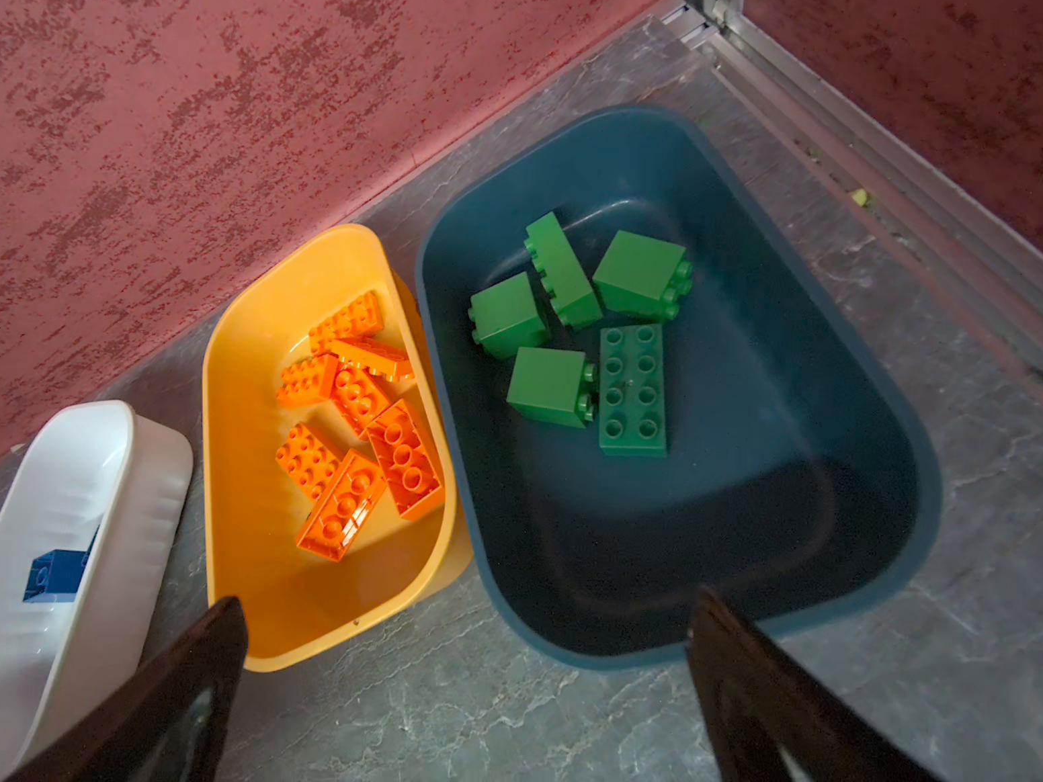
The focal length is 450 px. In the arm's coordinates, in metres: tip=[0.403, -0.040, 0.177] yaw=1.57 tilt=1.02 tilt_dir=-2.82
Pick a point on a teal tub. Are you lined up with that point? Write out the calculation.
Teal tub: pixel (802, 465)
Going straight down, the gripper lands at: (605, 620)
Offset right in the image ≈ 0.097 m
Offset up in the image ≈ 0.058 m
Image right, in the arm's axes = (cos(yaw), sin(yaw)) = (cos(1.57), sin(1.57)) = (0.001, 1.000)
Image up, in the arm's axes = (-sin(yaw), cos(yaw)) = (-1.000, 0.001)
Move = offset right × image right + offset up × image up = 0.097 × (0.001, 1.000) + 0.058 × (-1.000, 0.001) = (-0.058, 0.097) m
Target = tip + move = (0.403, -0.040) + (-0.058, 0.097) = (0.345, 0.057) m
Distance to move = √((-0.058)² + 0.097²) = 0.113 m
Lined up (within 0.02 m)? 0.113 ≥ 0.02, so no
